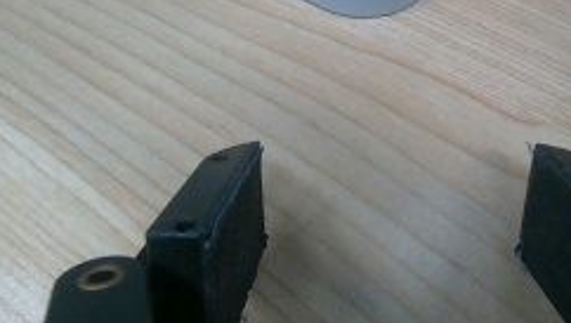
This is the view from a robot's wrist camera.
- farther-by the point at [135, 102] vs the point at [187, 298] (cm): 7
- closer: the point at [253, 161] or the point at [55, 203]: point at [253, 161]
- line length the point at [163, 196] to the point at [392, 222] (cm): 5
